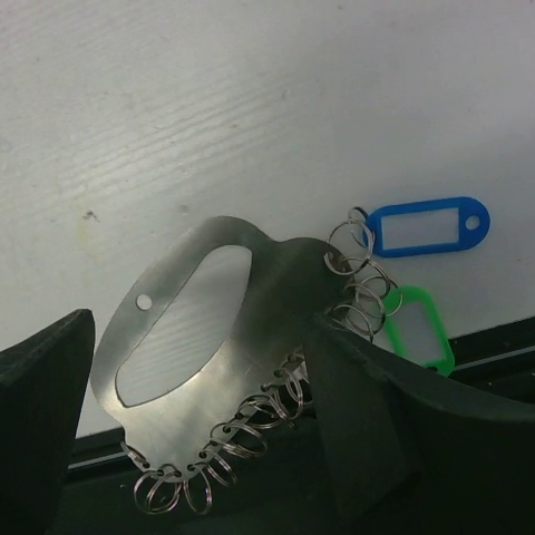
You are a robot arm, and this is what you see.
In the camera view, is neither 'the gripper is left of the green tag at column 416, row 329' nor 'the green tag at column 416, row 329 is right of the gripper' false?
=> Yes
If a loop walks image rows from top to bottom, which of the green tag at column 416, row 329 or the blue tag at column 427, row 226 does it hit last?
=> The green tag
If the robot was trying to centre the blue tag at column 427, row 226, did its aim overshoot to the right?
=> No
Cutting away the image from the top down, is the green tag at column 416, row 329 gone before the blue tag at column 427, row 226?
=> No
Is the green tag at column 416, row 329 closer to the left or right edge of the photo?
=> Right
